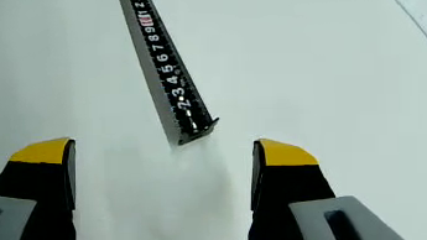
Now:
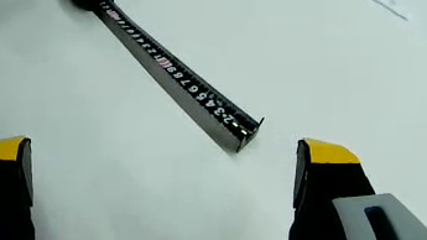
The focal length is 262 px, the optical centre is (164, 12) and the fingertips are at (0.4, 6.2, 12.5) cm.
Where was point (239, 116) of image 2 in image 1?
[197, 105]
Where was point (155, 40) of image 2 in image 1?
out of view
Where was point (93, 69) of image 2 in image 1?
[78, 10]
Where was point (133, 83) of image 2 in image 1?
[111, 35]
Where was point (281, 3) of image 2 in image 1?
out of view
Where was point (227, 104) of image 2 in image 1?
[189, 86]
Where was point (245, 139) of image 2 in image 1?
[190, 135]
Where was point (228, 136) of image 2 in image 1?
[174, 125]
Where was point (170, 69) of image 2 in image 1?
[147, 29]
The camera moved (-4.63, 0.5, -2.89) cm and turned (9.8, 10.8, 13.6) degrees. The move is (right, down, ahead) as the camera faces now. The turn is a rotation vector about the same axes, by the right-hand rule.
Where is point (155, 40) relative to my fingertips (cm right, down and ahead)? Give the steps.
Match in image 1: out of view, so can't triangulate
Estimated depth: about 25.3 cm
Right of the camera = (x - centre x) * depth / focal length = (155 - 164) * 25.3 / 262 = -0.9 cm
Down from the camera = (y - centre y) * depth / focal length = (40 - 12) * 25.3 / 262 = 2.7 cm
From the fingertips = (right, down, depth) - fingertips = (-0.9, 2.7, 25.3) - (0.4, 6.2, 12.5) = (-1.3, -3.5, 12.8) cm
Between the fingers? no
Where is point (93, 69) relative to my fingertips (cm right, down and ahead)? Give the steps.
Match in image 1: (78, 10)
Lens distortion: small
Without the rotation = (78, 10) rotated by (-9.8, -10.8, -13.6) degrees = (25, 86)
Shift in x = 25 - 93 = -68 px
Pixels from centre = 25 - 164 = -139 px
Depth = (focal length * move right - pixels from centre * move ahead) / shift = (262 * (-4.63) - (-139) * (-2.89)) / (-68) = (-1213.06 - 401.71) / (-68) = -1614.77 / (-68) = 23.7 cm
Right of the camera: about -6.7 cm
Down from the camera: about 5.4 cm
From the fingertips = (right, down, depth) - fingertips = (-6.7, 5.4, 23.7) - (0.4, 6.2, 12.5) = (-7.1, -0.8, 11.2) cm
Between the fingers? no
